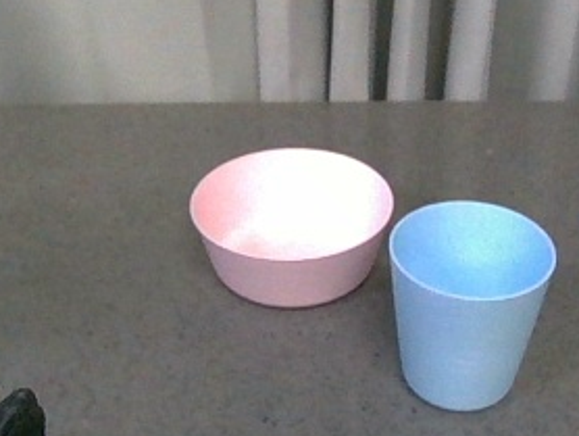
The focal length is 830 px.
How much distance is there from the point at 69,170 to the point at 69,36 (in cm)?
15.3

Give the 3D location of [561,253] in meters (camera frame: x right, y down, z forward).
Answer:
(0.174, 0.023, 0.524)

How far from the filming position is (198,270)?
51.7cm

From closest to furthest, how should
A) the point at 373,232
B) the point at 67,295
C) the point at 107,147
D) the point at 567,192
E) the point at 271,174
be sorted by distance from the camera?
1. the point at 373,232
2. the point at 67,295
3. the point at 271,174
4. the point at 567,192
5. the point at 107,147

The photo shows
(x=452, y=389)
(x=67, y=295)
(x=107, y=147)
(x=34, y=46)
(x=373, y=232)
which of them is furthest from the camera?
(x=34, y=46)

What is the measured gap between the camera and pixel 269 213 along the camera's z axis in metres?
0.545

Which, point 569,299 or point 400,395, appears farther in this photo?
point 569,299

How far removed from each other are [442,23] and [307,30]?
0.371 ft

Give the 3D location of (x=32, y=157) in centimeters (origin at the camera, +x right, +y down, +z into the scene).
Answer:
(-19.8, -4.6, 64.5)

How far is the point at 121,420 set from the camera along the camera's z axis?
0.412 m

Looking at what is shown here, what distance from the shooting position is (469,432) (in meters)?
0.399

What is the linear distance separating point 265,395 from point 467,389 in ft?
0.334

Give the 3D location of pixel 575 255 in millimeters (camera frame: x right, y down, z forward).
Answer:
(182, 24, 522)

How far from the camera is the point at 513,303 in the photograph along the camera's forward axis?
14.17 inches

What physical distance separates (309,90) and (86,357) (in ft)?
1.141

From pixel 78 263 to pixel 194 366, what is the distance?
126 millimetres

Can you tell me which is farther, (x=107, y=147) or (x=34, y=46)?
(x=34, y=46)

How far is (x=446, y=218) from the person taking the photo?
42.2 centimetres

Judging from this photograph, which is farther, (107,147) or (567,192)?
(107,147)

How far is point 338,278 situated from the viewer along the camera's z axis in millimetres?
471

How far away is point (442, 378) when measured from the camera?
39.8cm

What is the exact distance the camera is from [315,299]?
47.7 cm

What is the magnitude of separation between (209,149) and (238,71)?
3.80 inches
